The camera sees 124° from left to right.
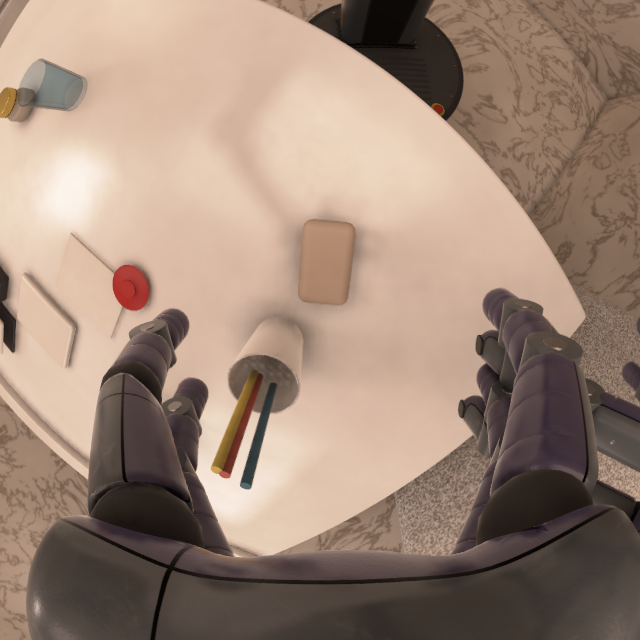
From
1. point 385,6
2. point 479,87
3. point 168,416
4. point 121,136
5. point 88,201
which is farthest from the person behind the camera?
point 479,87

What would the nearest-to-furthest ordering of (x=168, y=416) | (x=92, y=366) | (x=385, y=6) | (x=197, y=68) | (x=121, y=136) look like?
(x=168, y=416), (x=197, y=68), (x=121, y=136), (x=92, y=366), (x=385, y=6)

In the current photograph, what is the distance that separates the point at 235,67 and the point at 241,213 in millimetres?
180

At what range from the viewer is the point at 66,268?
0.325m

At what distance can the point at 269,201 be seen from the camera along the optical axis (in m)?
0.299

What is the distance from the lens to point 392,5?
43.3cm

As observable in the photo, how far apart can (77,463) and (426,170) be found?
87.5 centimetres

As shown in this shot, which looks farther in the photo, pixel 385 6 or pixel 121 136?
pixel 385 6

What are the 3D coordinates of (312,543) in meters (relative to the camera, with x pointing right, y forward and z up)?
(-0.030, 0.940, -0.885)

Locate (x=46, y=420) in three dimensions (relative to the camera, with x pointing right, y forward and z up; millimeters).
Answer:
(-656, 465, -241)

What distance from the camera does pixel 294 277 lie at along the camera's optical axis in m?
0.331

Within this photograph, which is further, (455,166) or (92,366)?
(92,366)

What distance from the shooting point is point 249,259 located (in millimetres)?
324

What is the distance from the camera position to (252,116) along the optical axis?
263 millimetres

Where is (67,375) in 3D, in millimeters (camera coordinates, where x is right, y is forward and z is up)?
(-471, 404, -104)

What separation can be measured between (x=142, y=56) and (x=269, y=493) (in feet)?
2.370

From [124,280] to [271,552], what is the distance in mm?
717

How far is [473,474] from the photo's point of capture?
552 millimetres

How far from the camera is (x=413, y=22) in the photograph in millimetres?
506

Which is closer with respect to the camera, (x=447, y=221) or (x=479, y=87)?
(x=447, y=221)

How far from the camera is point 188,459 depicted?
104 millimetres

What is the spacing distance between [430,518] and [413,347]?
19.72 inches

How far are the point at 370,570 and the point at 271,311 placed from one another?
1.084 ft
